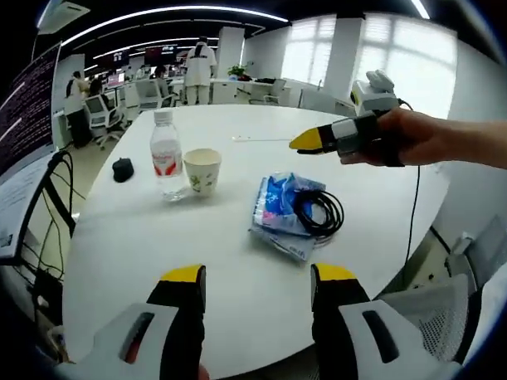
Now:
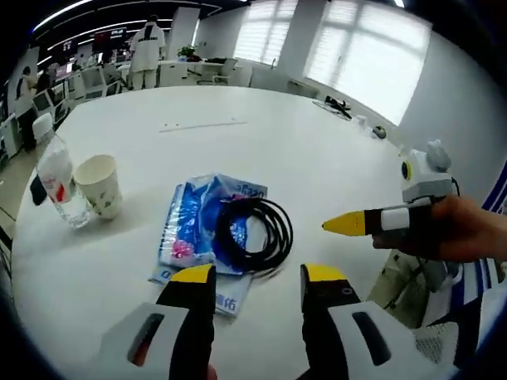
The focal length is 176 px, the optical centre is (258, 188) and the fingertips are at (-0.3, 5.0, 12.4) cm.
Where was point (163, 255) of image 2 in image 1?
[256, 219]
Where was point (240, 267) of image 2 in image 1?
[309, 231]
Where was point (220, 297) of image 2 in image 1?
[294, 250]
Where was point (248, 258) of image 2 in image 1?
[313, 227]
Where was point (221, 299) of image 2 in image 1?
[295, 251]
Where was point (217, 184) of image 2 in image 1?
[293, 178]
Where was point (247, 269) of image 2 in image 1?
[313, 233]
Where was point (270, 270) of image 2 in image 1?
[327, 239]
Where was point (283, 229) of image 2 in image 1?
[337, 212]
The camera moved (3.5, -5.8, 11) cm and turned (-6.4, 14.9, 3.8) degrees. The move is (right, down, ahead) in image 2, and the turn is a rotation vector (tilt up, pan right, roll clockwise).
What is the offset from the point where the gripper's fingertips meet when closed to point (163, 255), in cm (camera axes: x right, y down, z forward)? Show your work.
Same point in image 1: (256, 219)
Lens distortion: too large to triangulate
Depth ≈ 17.3 cm
Right of the camera ≈ -11.1 cm
Down from the camera ≈ 7.8 cm
From the fingertips = (right, down, depth) − fingertips = (-11.1, 7.8, 17.3) − (-0.3, 5.0, 12.4) = (-10.8, 2.8, 4.9) cm
Between the fingers? no
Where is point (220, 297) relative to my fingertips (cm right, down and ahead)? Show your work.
Same point in image 1: (294, 250)
Lens distortion: too large to triangulate
Depth ≈ 16.6 cm
Right of the camera ≈ -4.2 cm
Down from the camera ≈ 12.1 cm
From the fingertips = (right, down, depth) − fingertips = (-4.2, 12.1, 16.6) − (-0.3, 5.0, 12.4) = (-3.9, 7.1, 4.2) cm
Between the fingers? no
